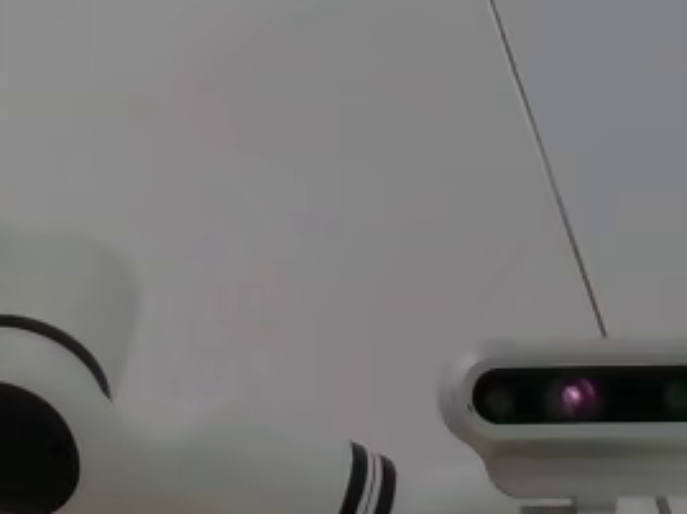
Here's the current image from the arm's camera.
| the spot at (662,129) camera depth | 82 cm. |
| depth reading for the spot at (54,14) | 84 cm. |
| sensor-to-spot at (555,24) distance | 82 cm. |
